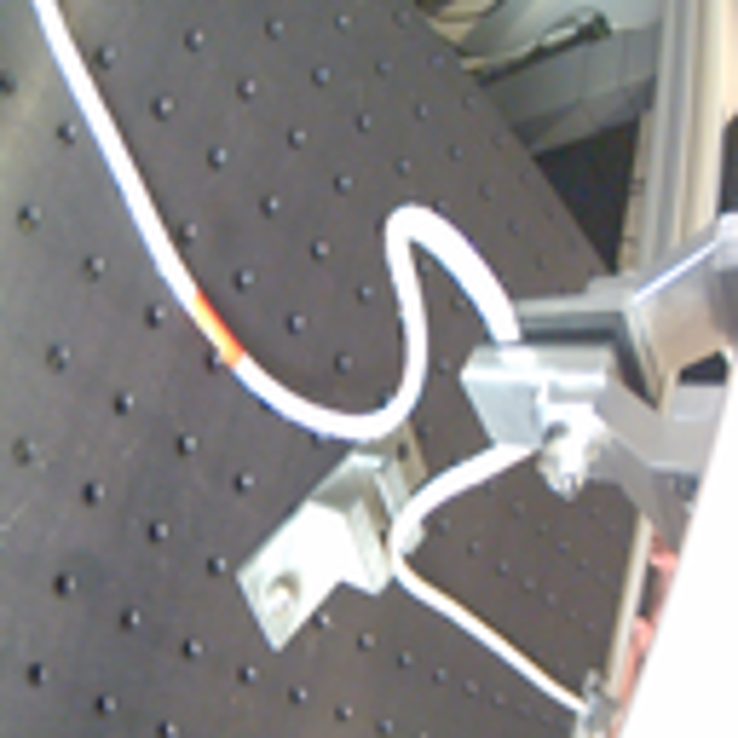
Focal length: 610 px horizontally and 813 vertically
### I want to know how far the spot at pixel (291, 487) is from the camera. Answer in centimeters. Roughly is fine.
Roughly 23 centimeters.

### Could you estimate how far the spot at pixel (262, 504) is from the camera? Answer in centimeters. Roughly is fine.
About 22 centimeters from the camera.

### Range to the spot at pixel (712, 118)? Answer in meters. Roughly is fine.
Roughly 0.53 meters from the viewpoint.

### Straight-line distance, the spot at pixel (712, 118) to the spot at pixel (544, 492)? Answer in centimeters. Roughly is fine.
Roughly 40 centimeters in a straight line.

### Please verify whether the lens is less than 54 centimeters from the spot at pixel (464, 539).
yep

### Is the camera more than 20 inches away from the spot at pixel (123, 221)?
nope

